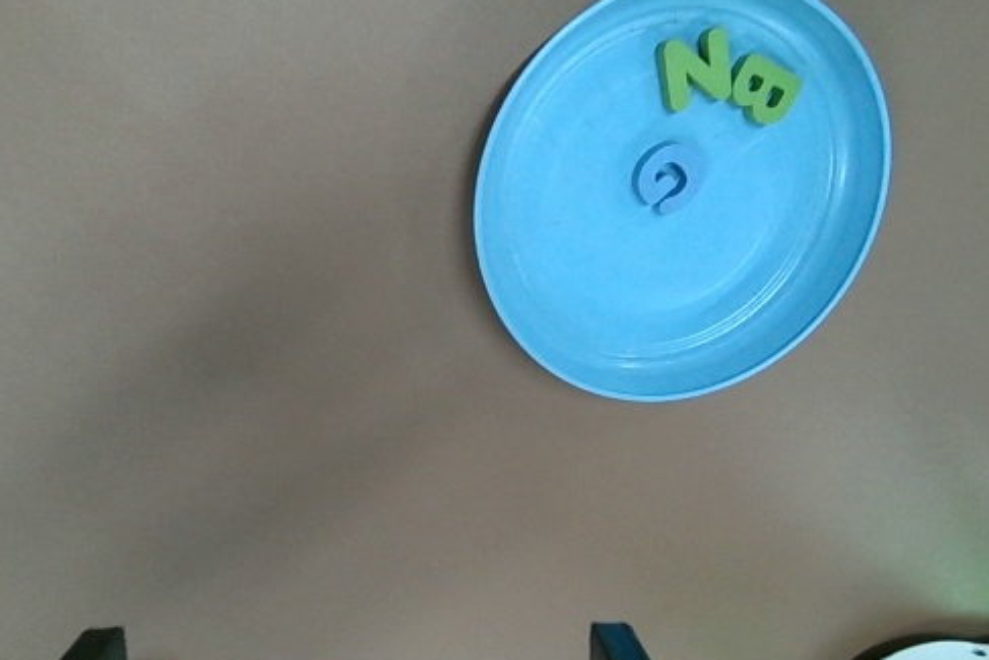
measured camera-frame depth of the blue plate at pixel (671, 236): 38.5 cm
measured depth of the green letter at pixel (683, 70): 34.8 cm
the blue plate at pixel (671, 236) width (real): 19.5 cm
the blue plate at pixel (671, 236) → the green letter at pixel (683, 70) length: 7.9 cm
